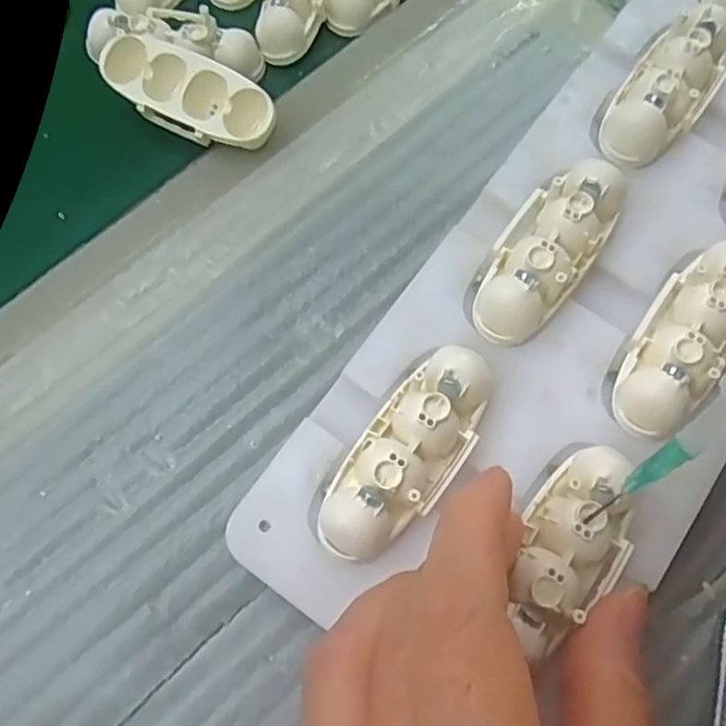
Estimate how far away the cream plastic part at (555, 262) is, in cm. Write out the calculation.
Opposite edges: (608, 161), (484, 337)
Real size ≈ 6.2 cm
Size in pixels = sqrt((608 - 484)^2 + (337 - 161)^2) = 215 px
Focal length ≈ 710 px
Depth = focal length * real size / size in pixels = 710 * 6.2 / 215 = 20.5 cm
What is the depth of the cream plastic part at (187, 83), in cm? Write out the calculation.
Opposite edges: (100, 54), (272, 132)
Real size ≈ 6.4 cm
Size in pixels = sqrt((272 - 100)^2 + (132 - 54)^2) = 189 px
Depth = focal length * real size / size in pixels = 710 * 6.4 / 189 = 24.0 cm
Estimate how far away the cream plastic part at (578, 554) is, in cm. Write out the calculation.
Opposite edges: (586, 446), (546, 657)
Real size ≈ 5.3 cm
Size in pixels = sqrt((586 - 546)^2 + (657 - 446)^2) = 215 px
Depth = focal length * real size / size in pixels = 710 * 5.3 / 215 = 17.5 cm
